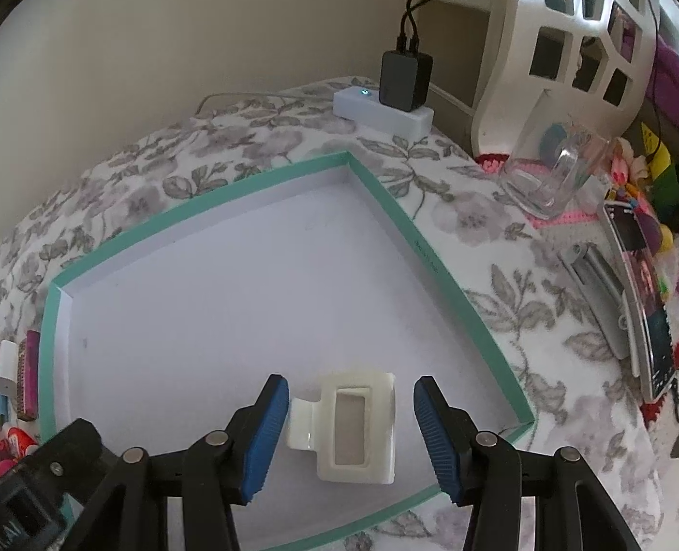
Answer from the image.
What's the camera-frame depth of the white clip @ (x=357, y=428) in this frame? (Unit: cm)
11.9 centimetres
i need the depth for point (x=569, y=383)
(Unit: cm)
14.5 centimetres
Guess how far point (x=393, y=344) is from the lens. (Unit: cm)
16.8 centimetres
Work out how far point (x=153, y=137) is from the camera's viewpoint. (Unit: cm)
35.3 centimetres
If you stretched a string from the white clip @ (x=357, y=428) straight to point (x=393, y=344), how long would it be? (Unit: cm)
6.0 centimetres
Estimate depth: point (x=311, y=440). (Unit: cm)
11.5 centimetres
